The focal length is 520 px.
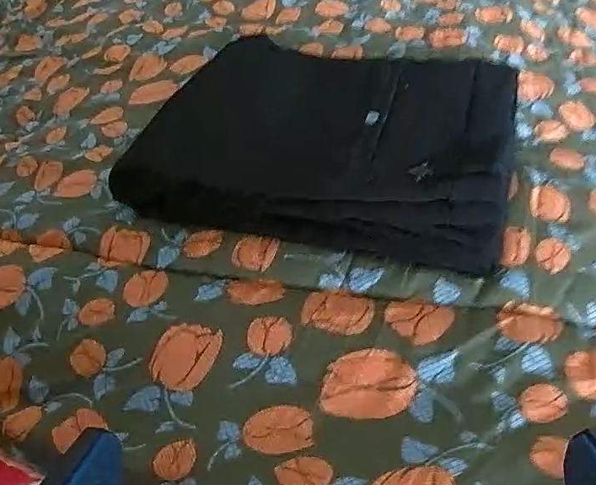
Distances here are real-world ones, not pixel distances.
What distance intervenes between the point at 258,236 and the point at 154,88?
27.4 cm

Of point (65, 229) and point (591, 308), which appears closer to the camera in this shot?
point (591, 308)

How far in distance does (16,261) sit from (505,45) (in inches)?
21.04

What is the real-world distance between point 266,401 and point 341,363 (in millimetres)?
50

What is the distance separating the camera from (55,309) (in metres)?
0.364

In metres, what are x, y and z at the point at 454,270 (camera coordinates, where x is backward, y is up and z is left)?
(-0.341, -0.018, -0.106)

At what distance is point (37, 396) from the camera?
328 millimetres

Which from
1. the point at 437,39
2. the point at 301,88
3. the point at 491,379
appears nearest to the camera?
the point at 491,379

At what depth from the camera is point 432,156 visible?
358 millimetres

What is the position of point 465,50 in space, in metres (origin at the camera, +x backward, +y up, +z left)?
(-0.516, 0.211, -0.177)

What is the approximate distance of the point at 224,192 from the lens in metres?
0.375

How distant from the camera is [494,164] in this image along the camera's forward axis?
0.340 meters

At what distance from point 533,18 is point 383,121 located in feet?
1.072

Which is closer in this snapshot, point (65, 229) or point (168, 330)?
point (168, 330)

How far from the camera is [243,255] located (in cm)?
37.5

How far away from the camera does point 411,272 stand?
0.346 metres

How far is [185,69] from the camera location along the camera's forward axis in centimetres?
56.5

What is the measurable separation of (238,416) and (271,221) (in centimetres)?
14.5

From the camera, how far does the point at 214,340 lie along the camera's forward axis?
327mm

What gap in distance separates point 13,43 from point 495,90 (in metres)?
0.748

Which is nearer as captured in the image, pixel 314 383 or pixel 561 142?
pixel 314 383

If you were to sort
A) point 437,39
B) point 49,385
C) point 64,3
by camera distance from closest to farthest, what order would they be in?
point 49,385 < point 437,39 < point 64,3

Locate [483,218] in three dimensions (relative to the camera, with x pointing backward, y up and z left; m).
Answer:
(-0.328, 0.017, -0.122)
